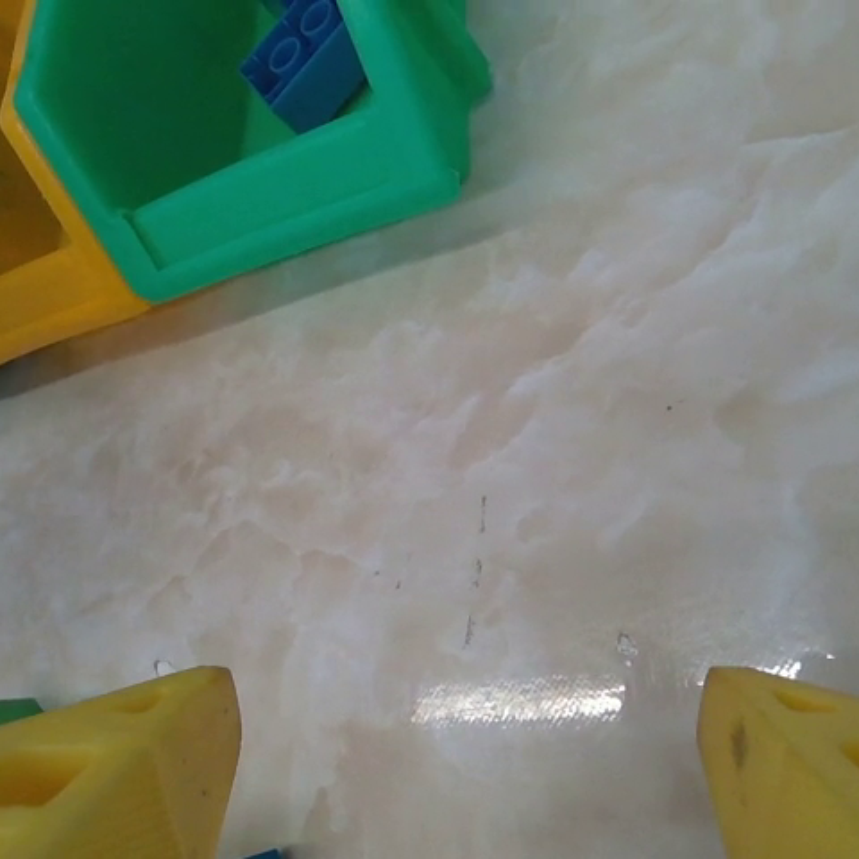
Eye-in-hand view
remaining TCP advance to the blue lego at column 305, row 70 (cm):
19
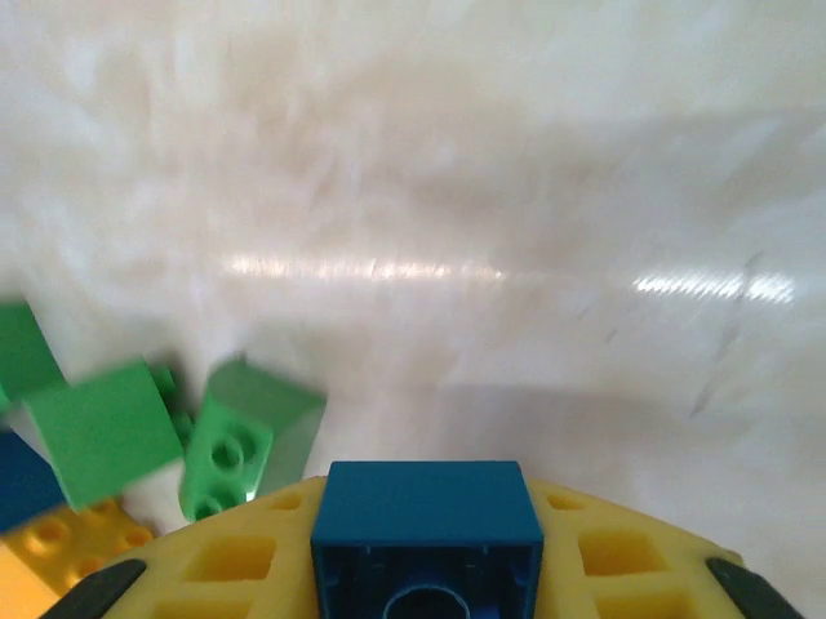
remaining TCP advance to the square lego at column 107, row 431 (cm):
4
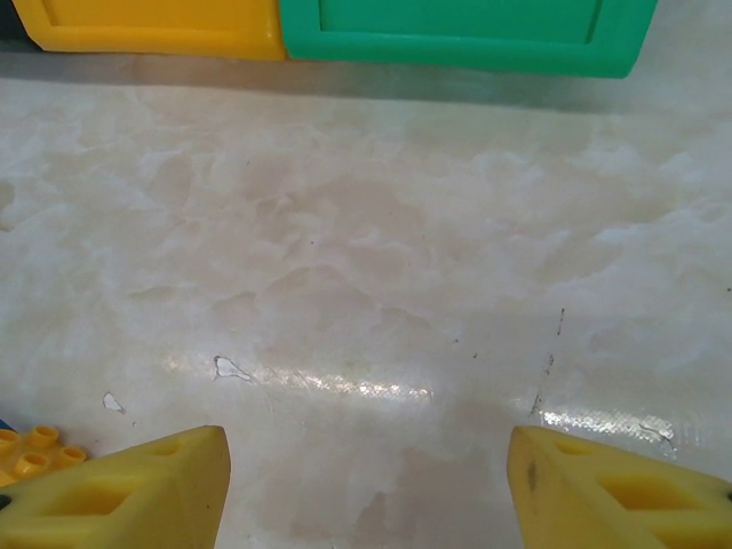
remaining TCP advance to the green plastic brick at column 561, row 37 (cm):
9
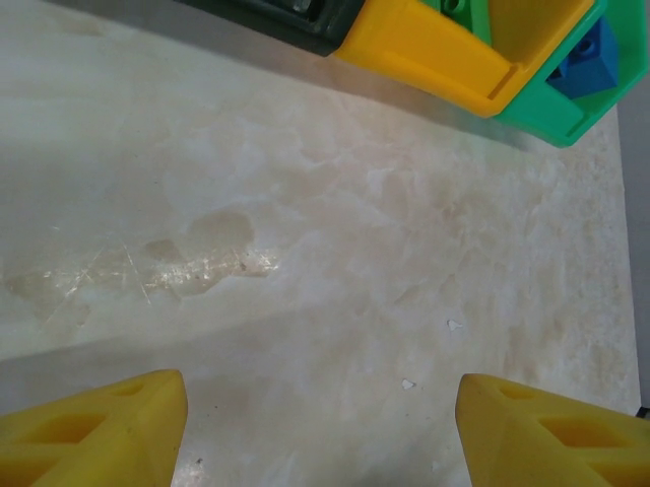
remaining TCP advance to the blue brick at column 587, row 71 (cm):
20
